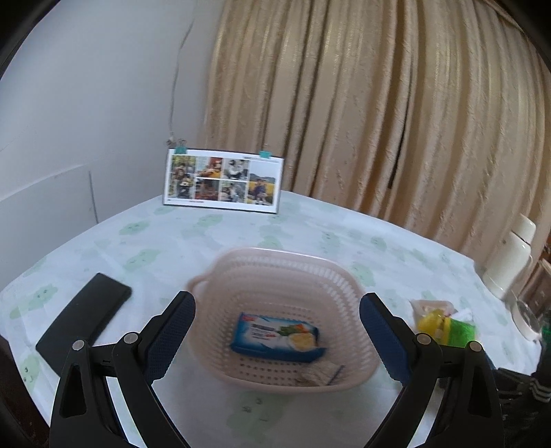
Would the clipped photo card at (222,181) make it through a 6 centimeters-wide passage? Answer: no
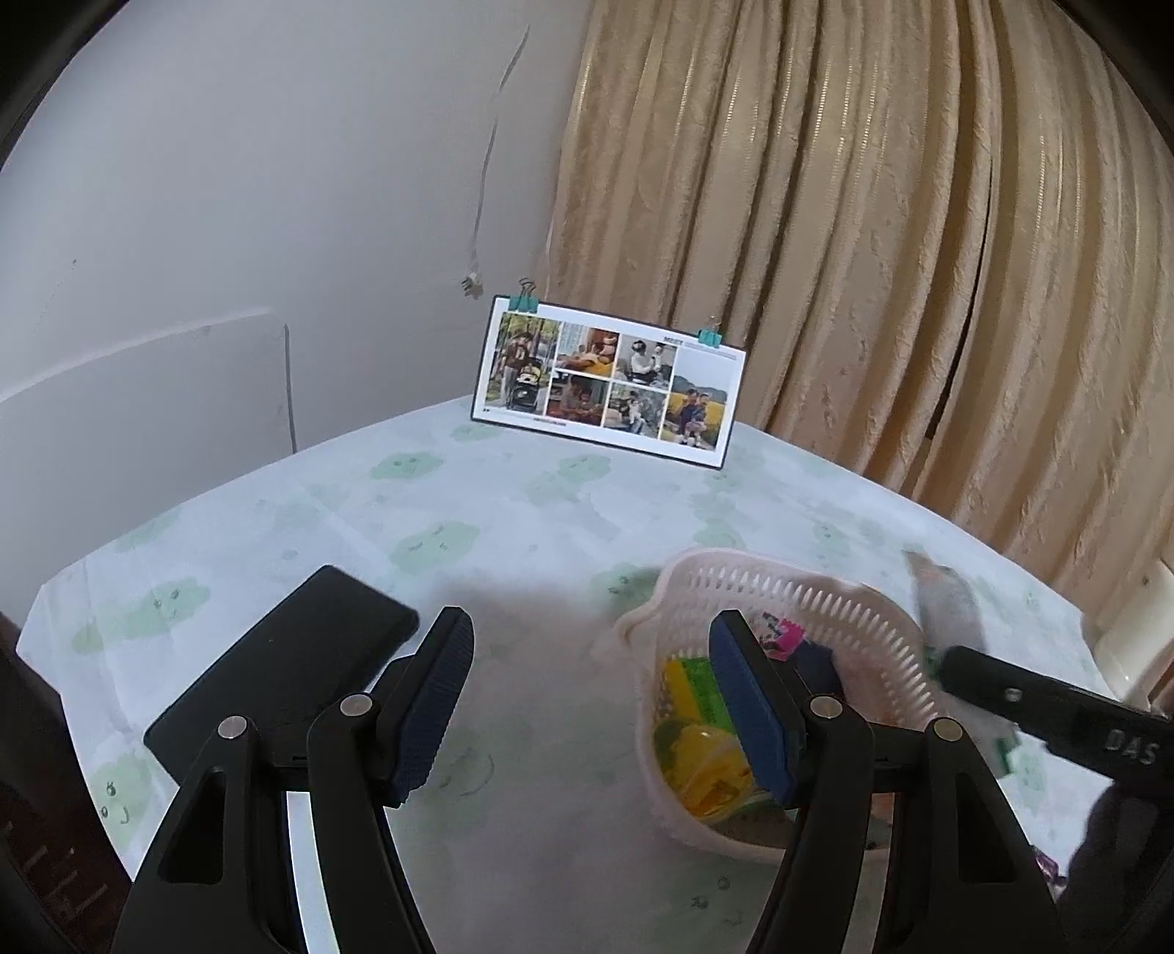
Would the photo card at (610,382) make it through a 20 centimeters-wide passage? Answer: yes
